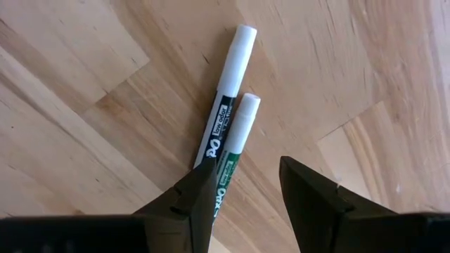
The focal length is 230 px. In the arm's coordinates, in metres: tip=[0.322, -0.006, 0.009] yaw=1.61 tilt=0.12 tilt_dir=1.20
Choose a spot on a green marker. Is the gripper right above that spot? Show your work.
Green marker: at (235, 141)
Spot straight below the gripper: (245, 151)
Gap right in the picture ≈ -0.005 m
Gap up in the picture ≈ 0.006 m
Picture right, in the arm's axes = (cos(yaw), sin(yaw)) = (cos(1.61), sin(1.61)) = (-0.039, 0.999)
Picture up, in the arm's axes = (-sin(yaw), cos(yaw)) = (-0.999, -0.039)
Move = gap right · picture right + gap up · picture up = -0.005 · (-0.039, 0.999) + 0.006 · (-0.999, -0.039) = (-0.006, -0.005) m
Goal = tip + move = (0.322, -0.006) + (-0.006, -0.005) = (0.316, -0.011) m
Length of the move = √((-0.006)² + (-0.005)²) = 0.008 m
Lined up (within 0.02 m)? 0.008 < 0.02, so yes
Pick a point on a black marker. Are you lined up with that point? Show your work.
Black marker: at (226, 99)
Spot straight below the gripper: (245, 151)
Gap right in the picture ≈ -0.010 m
Gap up in the picture ≈ 0.029 m
Picture right, in the arm's axes = (cos(yaw), sin(yaw)) = (cos(1.61), sin(1.61)) = (-0.039, 0.999)
Picture up, in the arm's axes = (-sin(yaw), cos(yaw)) = (-0.999, -0.039)
Move = gap right · picture right + gap up · picture up = -0.010 · (-0.039, 0.999) + 0.029 · (-0.999, -0.039) = (-0.029, -0.011) m
Goal = tip + move = (0.322, -0.006) + (-0.029, -0.011) = (0.293, -0.017) m
Length of the move = √((-0.029)² + (-0.011)²) = 0.031 m
Lined up (within 0.02 m)? 0.031 ≥ 0.02, so no
